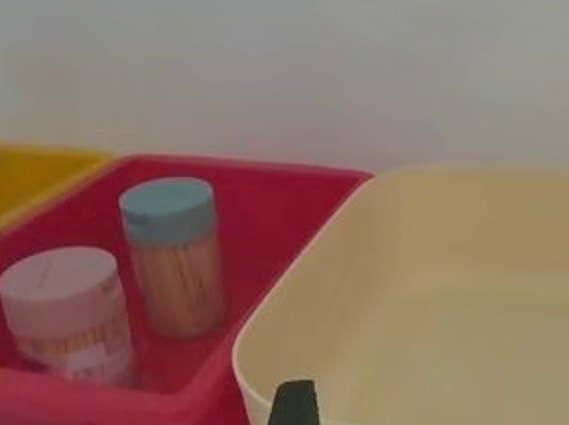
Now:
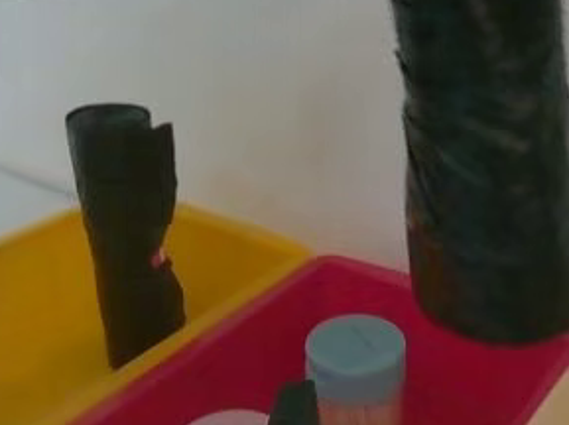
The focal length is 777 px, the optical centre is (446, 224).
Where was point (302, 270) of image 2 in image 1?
[106, 168]
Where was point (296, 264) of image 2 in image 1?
[99, 165]
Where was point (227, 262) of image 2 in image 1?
[29, 179]
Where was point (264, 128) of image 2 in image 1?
[48, 46]
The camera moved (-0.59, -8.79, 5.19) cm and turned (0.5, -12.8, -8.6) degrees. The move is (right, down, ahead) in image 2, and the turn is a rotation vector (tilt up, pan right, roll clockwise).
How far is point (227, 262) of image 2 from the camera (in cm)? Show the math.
Same point in image 1: (29, 179)
Lens distortion: small
Corrected for the turn = (29, 179) rotated by (-0.5, 12.8, 8.6) degrees = (241, 145)
Disparity in y = 145 - 262 = -117 px
Pixels from centre = 145 - 224 = -79 px
Depth = (focal length × move down - pixels from centre × move ahead) / disparity = (777 × (-8.79) - (-79) × 5.19) / (-117) = (-6829.83 - (-410.01)) / (-117) = -6419.82 / (-117) = 54.9 cm
